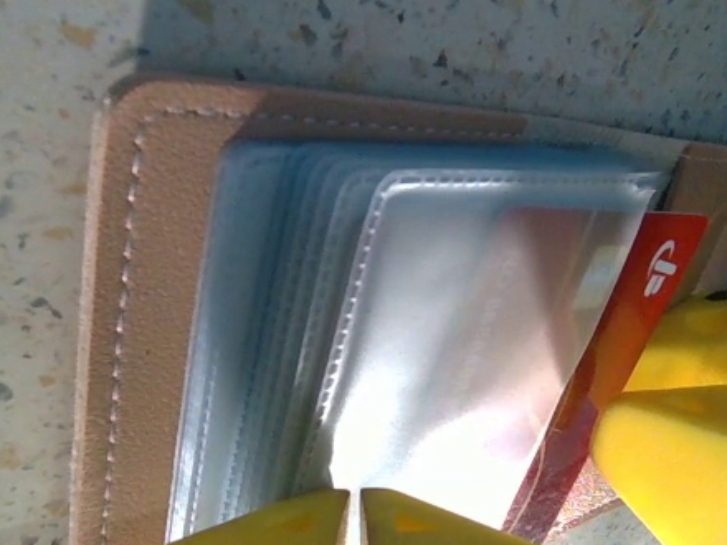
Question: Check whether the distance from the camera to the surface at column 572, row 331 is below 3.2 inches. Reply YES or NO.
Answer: NO

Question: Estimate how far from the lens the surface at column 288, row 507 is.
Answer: approximately 3.2 inches

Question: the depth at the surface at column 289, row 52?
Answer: approximately 2.7 inches

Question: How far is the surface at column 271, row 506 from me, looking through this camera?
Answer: approximately 3.2 inches

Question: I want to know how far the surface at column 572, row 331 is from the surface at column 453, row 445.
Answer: approximately 1.0 inches

